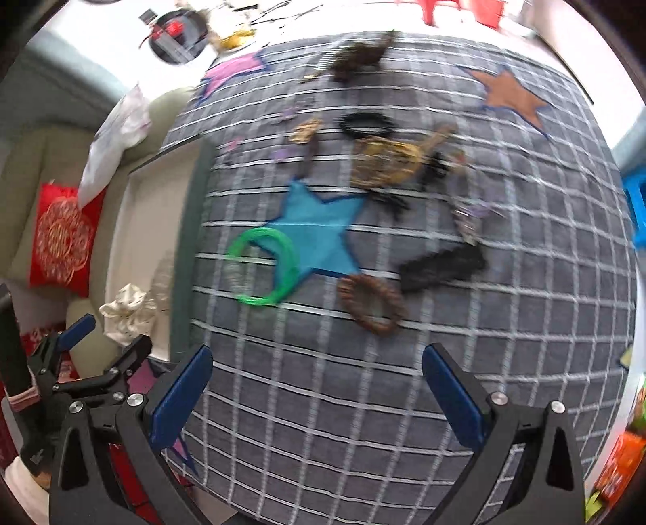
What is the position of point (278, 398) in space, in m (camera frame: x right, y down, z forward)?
(-0.036, 0.119, 0.220)

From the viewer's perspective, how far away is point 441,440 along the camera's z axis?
16.9 cm

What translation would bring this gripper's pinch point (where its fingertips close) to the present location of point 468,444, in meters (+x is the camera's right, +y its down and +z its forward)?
(0.050, 0.020, -0.073)

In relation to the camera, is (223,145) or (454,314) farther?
(223,145)

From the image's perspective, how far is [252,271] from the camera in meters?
0.247

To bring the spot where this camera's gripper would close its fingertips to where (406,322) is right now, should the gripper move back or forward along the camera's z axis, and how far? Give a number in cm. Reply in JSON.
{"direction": "forward", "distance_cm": 6.7}

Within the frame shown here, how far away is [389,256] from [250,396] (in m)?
0.194

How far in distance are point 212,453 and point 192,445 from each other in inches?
1.42

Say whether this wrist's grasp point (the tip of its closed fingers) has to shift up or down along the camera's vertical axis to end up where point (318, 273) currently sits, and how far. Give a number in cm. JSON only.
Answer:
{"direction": "up", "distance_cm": 3.9}

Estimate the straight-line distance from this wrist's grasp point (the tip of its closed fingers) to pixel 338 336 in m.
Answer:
0.086

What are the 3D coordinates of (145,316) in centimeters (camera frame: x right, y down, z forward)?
(-22.8, 5.4, 27.3)

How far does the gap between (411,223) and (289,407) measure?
0.206m

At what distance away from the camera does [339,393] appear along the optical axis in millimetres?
204

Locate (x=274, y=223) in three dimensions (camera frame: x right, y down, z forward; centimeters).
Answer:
(-4.3, -5.4, 24.8)

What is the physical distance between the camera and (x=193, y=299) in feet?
0.873

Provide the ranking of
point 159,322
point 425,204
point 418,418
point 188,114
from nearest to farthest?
point 418,418, point 425,204, point 159,322, point 188,114

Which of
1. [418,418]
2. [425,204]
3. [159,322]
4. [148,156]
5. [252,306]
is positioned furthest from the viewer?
[148,156]

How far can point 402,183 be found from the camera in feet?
0.700

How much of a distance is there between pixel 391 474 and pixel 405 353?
0.129m

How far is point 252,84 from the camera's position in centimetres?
30.7

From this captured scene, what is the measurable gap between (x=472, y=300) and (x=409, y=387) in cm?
9.2

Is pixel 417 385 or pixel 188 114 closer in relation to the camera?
pixel 417 385

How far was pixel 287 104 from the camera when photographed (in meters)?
0.273

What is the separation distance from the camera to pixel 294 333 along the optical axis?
0.224 meters

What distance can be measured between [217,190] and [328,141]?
14.8 cm

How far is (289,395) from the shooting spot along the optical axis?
0.217 m

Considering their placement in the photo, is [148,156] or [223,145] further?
[148,156]
